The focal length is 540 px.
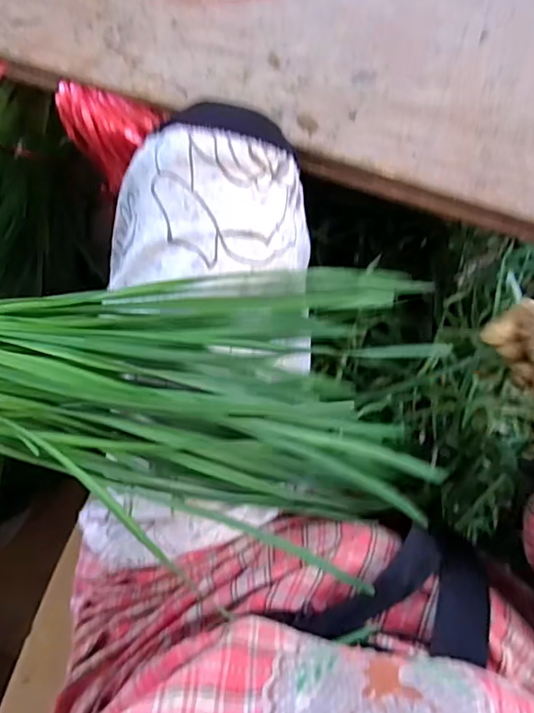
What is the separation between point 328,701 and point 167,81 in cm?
42.3

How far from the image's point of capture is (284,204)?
1.140 ft

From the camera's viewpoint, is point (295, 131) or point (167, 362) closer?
point (167, 362)

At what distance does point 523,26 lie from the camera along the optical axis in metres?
0.396

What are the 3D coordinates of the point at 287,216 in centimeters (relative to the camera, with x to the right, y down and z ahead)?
(1.4, -9.4, 35.4)

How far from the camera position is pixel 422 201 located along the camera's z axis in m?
0.406

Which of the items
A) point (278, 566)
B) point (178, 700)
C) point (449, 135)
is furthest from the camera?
point (449, 135)

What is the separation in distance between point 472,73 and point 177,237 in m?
0.261

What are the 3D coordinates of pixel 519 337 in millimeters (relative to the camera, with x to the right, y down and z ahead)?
(165, -13, 353)

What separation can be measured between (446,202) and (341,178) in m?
0.083

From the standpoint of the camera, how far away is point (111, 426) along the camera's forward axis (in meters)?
0.307

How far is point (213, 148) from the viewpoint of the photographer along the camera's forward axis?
1.082 feet

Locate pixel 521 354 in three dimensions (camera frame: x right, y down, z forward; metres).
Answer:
(0.166, -0.002, 0.352)

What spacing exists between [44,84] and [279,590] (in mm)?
448

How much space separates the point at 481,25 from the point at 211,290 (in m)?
0.298

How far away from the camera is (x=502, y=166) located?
0.386m

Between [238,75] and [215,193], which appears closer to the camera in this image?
[215,193]

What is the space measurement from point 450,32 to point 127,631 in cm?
49.4

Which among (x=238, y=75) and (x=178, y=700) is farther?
(x=238, y=75)

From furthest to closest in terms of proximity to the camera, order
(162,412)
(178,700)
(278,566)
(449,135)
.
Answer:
(449,135)
(278,566)
(162,412)
(178,700)

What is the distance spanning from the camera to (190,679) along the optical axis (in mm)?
258

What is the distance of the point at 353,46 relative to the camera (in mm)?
406

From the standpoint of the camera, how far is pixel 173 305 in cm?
33.3
